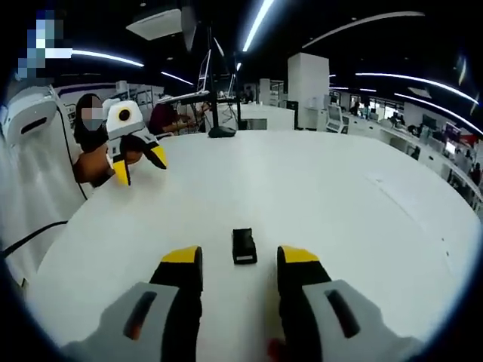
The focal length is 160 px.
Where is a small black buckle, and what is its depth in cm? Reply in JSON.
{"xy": [243, 246], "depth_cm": 13.9}
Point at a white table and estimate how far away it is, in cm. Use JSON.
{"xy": [347, 196], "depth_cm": 20.9}
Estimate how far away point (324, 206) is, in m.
0.19
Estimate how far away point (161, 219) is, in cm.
18.1
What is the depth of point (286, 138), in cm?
52.0
